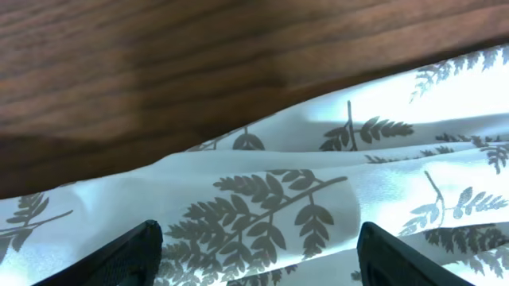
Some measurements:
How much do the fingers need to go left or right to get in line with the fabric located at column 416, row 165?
7.0 cm right.

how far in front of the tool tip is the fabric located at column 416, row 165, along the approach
Roughly 2.5 cm.

